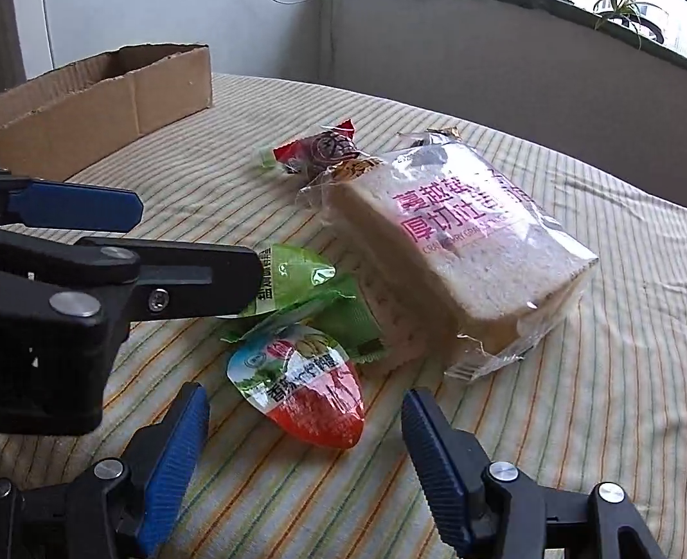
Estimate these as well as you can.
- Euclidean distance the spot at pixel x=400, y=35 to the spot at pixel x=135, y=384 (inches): 31.6
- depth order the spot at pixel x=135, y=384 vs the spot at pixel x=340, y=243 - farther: spot at pixel x=340, y=243
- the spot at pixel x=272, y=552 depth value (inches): 3.5
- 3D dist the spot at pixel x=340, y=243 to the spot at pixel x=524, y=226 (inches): 3.4
